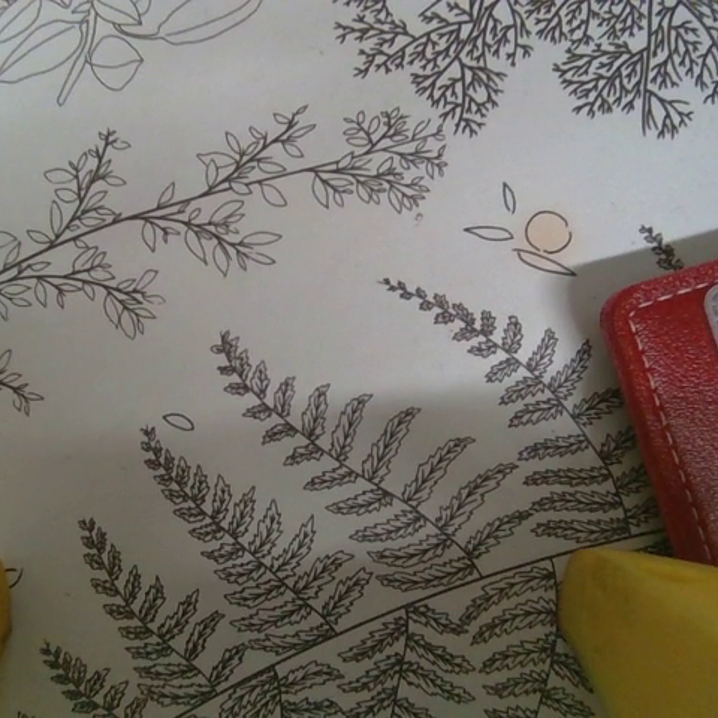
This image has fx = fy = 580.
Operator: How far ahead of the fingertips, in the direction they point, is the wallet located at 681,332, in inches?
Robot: approximately 0.3 inches
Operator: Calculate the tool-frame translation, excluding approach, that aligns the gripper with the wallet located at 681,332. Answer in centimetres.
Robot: right: 5.6 centimetres, then up: 3.9 centimetres
